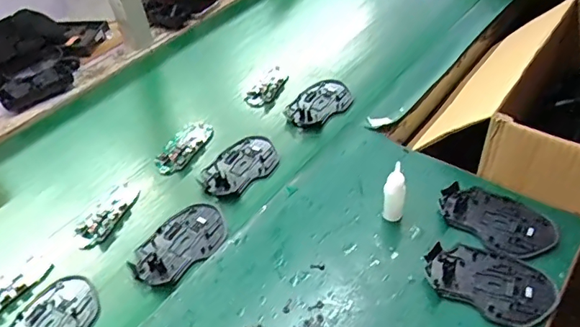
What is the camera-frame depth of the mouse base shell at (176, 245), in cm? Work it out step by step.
Opposite edges: (135, 279), (221, 213)
True span parallel to the image plane: about 11.8 cm
Span in the image = sqrt((221 - 135)^2 + (279 - 213)^2) = 108 px
Focal length: about 490 px
Distance from the camera = focal length * true span / span in the image = 490 * 11.8 / 108 = 53.5 cm
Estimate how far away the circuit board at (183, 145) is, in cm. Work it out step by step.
Opposite edges: (206, 123), (159, 173)
True span parallel to the image plane: about 9.1 cm
Span in the image = sqrt((206 - 159)^2 + (173 - 123)^2) = 69 px
Distance from the camera = focal length * true span / span in the image = 490 * 9.1 / 69 = 64.6 cm
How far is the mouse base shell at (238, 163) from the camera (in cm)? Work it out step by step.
Opposite edges: (203, 191), (273, 144)
True span parallel to the image plane: about 10.5 cm
Span in the image = sqrt((273 - 203)^2 + (191 - 144)^2) = 84 px
Distance from the camera = focal length * true span / span in the image = 490 * 10.5 / 84 = 61.2 cm
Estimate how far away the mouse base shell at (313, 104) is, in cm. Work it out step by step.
Opposite edges: (288, 122), (346, 86)
True span parallel to the image plane: about 9.8 cm
Span in the image = sqrt((346 - 288)^2 + (122 - 86)^2) = 68 px
Distance from the camera = focal length * true span / span in the image = 490 * 9.8 / 68 = 70.6 cm
